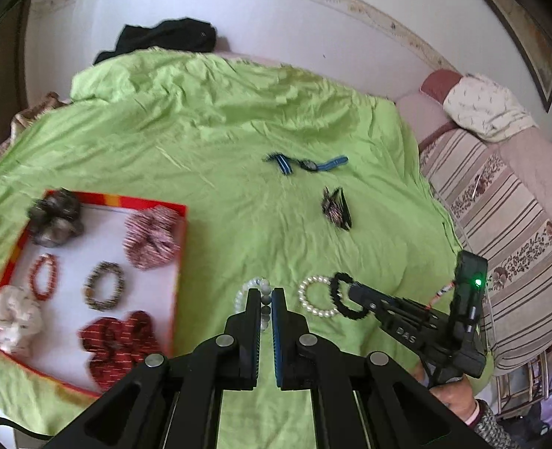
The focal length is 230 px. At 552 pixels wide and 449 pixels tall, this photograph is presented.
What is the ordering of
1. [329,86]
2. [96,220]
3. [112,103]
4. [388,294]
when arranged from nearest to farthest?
[96,220]
[388,294]
[112,103]
[329,86]

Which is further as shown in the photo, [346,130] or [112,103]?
[346,130]

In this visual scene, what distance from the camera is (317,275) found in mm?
328

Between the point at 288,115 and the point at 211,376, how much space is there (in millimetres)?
596

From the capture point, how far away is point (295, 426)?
172 mm

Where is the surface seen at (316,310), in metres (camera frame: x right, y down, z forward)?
(0.056, 0.115, 0.288)

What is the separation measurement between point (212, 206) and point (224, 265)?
0.356 ft

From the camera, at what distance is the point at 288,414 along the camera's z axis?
0.181 m

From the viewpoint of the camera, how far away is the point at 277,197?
41.6cm

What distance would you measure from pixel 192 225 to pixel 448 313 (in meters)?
0.494

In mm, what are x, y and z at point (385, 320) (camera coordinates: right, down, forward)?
(99, 85, 174)

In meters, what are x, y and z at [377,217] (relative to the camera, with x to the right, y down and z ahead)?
(0.228, -0.018, 0.475)

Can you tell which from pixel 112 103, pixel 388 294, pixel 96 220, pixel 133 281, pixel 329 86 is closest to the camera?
pixel 133 281

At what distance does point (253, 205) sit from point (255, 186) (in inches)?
2.10

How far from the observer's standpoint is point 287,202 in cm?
41.6

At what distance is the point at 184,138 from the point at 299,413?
0.542m

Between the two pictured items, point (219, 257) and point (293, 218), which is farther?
point (293, 218)

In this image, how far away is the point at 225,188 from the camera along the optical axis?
389mm

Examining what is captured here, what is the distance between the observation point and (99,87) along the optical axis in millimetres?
404

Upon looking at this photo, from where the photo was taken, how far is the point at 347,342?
0.853ft

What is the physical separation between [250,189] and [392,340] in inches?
13.68

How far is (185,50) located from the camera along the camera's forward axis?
1.616 feet
